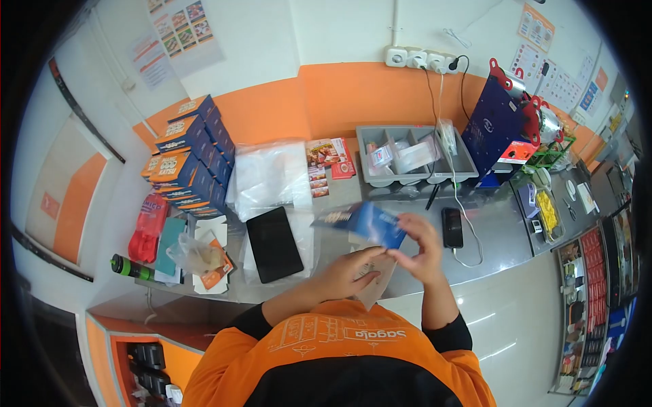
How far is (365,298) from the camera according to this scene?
0.393 meters

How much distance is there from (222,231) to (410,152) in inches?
32.33

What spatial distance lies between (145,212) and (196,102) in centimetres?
63.4

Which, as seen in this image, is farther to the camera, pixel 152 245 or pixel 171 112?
pixel 152 245

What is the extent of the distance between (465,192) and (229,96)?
109.3cm

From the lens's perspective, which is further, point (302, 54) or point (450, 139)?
point (450, 139)

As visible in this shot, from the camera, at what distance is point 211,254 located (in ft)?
2.242

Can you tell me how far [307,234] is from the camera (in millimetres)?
727

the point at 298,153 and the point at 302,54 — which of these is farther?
the point at 298,153

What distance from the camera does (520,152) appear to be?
1.676 ft

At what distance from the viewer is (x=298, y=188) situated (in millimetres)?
792

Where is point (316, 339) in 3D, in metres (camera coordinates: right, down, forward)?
(-0.020, 0.193, 0.259)

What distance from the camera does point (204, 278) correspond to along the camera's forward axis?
677 millimetres

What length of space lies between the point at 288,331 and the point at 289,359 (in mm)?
62

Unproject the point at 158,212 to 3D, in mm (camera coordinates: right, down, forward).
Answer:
(-850, 30, 776)

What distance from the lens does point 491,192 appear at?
0.773 metres

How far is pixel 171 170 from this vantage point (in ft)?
1.738

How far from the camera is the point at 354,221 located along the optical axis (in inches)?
13.93

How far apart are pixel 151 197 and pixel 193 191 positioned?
20.27 inches

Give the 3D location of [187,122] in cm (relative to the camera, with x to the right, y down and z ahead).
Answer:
(-47.6, -28.2, 53.6)

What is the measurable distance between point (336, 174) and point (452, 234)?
1.694 ft
